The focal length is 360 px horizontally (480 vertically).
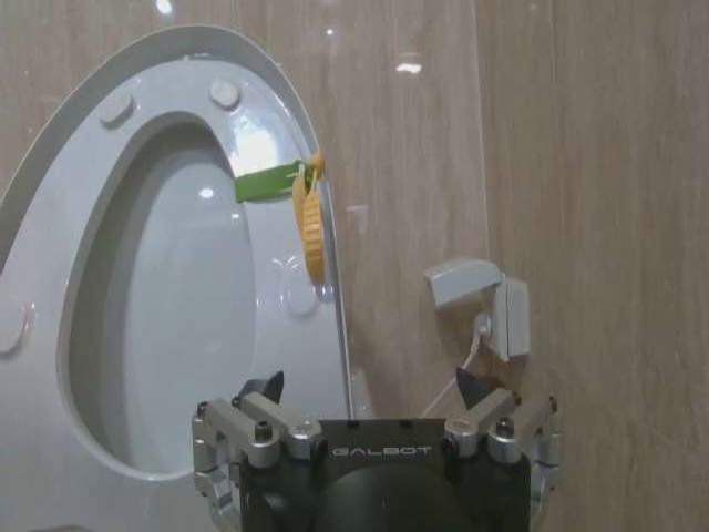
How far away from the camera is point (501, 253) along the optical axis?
0.641m

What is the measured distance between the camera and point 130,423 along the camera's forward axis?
1.289 feet

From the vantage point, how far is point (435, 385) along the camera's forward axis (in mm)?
641

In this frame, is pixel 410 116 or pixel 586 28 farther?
pixel 410 116

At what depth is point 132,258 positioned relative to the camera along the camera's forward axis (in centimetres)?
42.2

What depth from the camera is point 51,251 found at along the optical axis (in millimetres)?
375

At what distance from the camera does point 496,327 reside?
58.9cm

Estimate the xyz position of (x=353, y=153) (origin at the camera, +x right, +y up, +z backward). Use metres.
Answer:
(-0.009, 0.160, -0.672)

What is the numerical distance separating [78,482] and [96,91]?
0.341m

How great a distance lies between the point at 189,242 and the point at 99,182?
10.5cm

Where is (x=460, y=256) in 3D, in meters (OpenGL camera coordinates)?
(0.186, 0.015, -0.656)

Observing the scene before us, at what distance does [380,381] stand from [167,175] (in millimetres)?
421

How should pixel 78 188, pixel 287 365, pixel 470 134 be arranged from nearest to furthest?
pixel 287 365 → pixel 78 188 → pixel 470 134

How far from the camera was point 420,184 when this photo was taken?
0.664m

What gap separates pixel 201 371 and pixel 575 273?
465mm

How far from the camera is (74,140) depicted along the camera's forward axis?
0.413m

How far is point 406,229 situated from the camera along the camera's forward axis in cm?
65.9

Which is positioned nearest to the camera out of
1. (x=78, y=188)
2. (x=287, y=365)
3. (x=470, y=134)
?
(x=287, y=365)

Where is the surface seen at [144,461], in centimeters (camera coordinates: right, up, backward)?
(-24.0, -16.4, -39.3)

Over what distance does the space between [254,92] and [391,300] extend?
35.9 cm

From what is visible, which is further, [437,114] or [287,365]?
[437,114]

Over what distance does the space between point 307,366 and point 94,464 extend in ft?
0.706

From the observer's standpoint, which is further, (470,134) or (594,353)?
(470,134)
